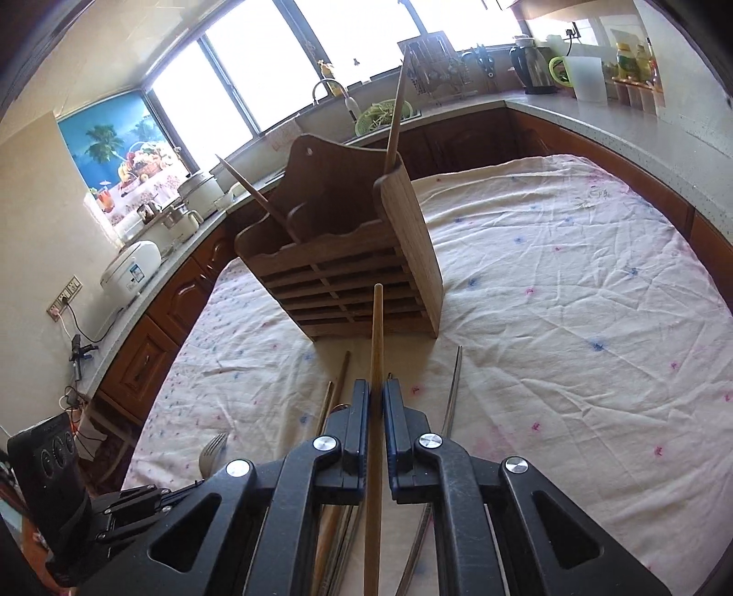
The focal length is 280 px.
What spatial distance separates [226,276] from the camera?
57.9cm

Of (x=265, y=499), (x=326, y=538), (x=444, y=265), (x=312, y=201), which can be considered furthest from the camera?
(x=444, y=265)

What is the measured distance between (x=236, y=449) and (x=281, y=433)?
0.059m

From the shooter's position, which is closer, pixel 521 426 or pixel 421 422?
pixel 421 422

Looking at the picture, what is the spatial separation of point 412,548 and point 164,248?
1.782 m

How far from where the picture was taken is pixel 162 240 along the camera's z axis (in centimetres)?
133.6

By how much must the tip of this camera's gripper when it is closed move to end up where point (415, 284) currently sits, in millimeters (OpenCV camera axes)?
(30, -58, 70)

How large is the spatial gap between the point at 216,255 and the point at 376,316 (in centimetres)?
133.2

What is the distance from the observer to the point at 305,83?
4.363 ft

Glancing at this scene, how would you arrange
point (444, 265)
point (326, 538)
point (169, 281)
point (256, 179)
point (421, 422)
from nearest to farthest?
point (421, 422)
point (326, 538)
point (444, 265)
point (169, 281)
point (256, 179)

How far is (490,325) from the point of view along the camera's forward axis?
219mm

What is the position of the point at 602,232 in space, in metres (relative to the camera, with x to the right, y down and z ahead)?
(0.251, -0.090, 0.223)

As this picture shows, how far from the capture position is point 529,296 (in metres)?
0.220

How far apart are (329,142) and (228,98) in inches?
82.44

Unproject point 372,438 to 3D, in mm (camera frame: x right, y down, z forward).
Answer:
(0, 53, 114)

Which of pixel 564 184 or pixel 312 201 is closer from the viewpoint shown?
pixel 312 201

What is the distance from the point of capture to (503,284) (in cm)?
24.3

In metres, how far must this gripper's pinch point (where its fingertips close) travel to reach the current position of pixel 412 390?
0.089

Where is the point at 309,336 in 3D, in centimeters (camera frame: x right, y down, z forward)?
(-6.7, 2.3, 29.8)

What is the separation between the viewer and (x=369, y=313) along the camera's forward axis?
0.779ft

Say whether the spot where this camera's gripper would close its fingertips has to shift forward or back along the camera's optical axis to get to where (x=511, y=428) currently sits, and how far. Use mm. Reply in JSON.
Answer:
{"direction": "forward", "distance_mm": 27}

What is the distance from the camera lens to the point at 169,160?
153.4cm

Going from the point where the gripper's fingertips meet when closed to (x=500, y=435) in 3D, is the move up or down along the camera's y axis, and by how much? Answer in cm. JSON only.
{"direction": "down", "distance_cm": 4.1}

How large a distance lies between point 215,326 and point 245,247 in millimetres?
278

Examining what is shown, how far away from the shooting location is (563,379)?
0.524 ft

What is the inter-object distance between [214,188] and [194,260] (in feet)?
2.326

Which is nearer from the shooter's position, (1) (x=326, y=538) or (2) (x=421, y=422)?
(2) (x=421, y=422)
